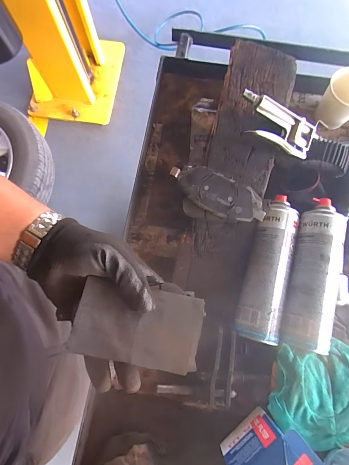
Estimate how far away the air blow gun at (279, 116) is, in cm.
43.2
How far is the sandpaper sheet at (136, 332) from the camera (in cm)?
27.5
